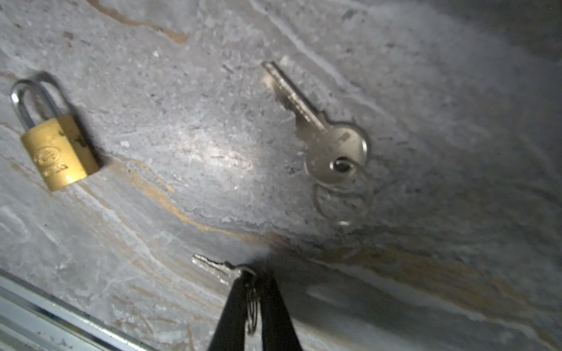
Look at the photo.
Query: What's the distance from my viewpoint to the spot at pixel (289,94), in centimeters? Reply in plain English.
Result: The z-distance from the camera to the spot at pixel (289,94) is 7.1 cm.
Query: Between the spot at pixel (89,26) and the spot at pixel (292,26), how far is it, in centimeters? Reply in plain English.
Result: The vector from the spot at pixel (292,26) to the spot at pixel (89,26) has a length of 7.2 cm.
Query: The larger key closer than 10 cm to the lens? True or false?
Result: true
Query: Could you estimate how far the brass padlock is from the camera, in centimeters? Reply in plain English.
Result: Looking through the camera, the brass padlock is about 8.1 cm away.
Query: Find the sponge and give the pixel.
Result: I don't see a sponge.
